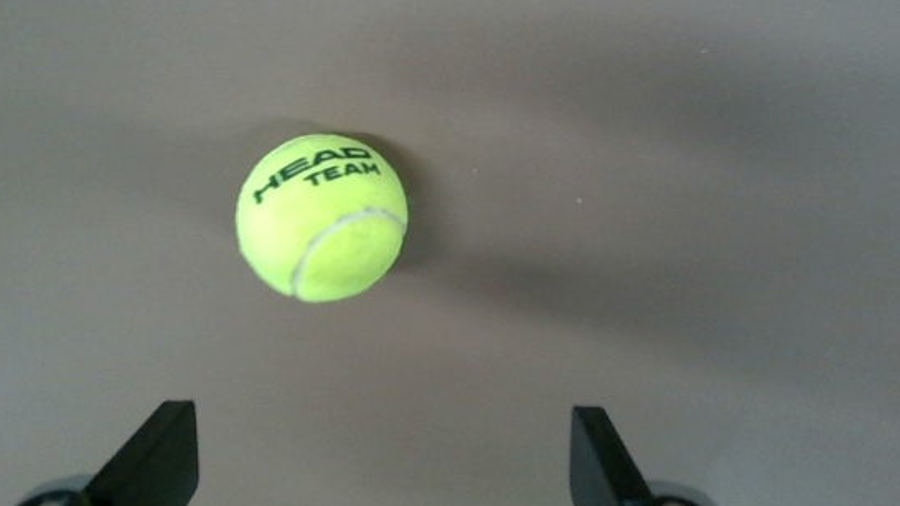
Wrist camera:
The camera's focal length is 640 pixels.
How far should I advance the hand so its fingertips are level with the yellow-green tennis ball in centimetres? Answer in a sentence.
Counting only the direction the gripper points, the yellow-green tennis ball is ahead of the jaw tips by 6.6 cm.

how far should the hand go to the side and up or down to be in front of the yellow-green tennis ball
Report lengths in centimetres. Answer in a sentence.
The in-plane displacement between the gripper axis and the yellow-green tennis ball amounts to 2.7 cm to the left and 4.5 cm up.

